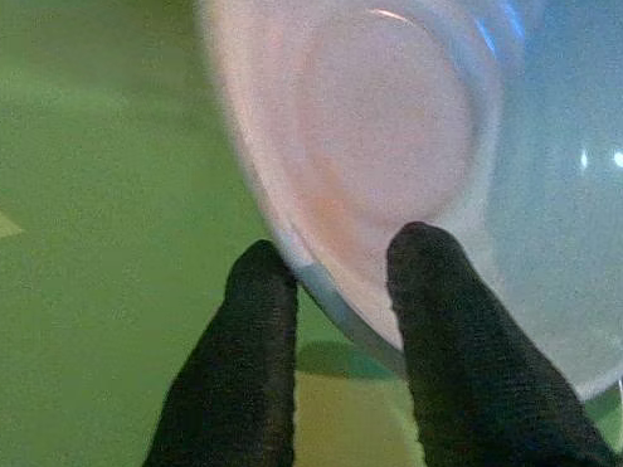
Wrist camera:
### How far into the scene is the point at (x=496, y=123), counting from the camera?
I'd estimate 6.6 inches.

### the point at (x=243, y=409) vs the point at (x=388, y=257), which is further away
My answer is the point at (x=388, y=257).

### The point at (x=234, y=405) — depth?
Close to 2.4 inches.

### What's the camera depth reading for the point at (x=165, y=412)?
2.5 inches from the camera.

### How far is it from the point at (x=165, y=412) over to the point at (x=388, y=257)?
The distance is about 1.9 inches.

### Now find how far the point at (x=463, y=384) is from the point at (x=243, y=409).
Somewhere around 1.1 inches.

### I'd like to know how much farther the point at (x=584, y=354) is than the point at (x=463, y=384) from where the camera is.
Looks like 2.9 inches.

